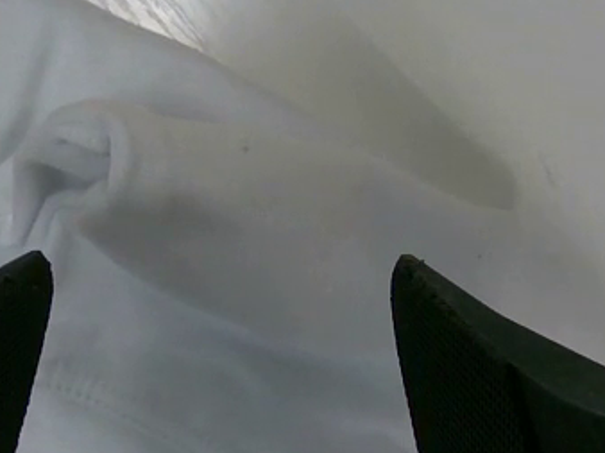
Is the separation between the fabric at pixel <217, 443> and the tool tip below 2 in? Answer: No
